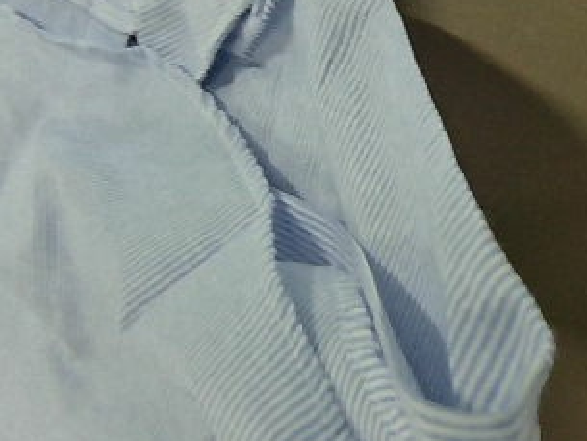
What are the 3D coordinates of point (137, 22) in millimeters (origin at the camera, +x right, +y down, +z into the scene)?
(-55, -70, 320)

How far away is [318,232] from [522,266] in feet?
0.224

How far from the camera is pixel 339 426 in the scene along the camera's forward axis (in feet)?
0.703

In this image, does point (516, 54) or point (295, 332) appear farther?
point (516, 54)

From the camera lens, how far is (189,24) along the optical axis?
0.996 feet

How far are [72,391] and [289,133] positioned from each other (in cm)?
12.4

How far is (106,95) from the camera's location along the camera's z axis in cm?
32.7

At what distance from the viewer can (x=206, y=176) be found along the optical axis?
0.944ft

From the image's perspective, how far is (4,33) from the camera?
0.361m

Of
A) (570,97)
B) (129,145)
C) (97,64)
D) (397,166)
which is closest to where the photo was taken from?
(397,166)

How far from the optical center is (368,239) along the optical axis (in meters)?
0.220

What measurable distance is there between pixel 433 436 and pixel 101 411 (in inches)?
7.15

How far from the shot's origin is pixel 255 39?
0.287m

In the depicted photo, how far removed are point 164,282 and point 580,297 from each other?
0.412 feet

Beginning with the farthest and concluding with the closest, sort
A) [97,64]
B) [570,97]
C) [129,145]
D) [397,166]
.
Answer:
[97,64] > [129,145] > [570,97] > [397,166]

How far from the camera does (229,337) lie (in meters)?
0.250

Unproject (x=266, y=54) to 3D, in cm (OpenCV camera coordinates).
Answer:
(-0.9, -5.3, 28.8)

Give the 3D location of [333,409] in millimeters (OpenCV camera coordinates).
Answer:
(10, 44, 217)

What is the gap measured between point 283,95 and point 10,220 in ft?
0.405

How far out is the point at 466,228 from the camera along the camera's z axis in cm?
19.0

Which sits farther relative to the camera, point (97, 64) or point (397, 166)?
point (97, 64)

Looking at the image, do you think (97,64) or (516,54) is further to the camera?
(97,64)

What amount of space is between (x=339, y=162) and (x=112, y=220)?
3.86 inches
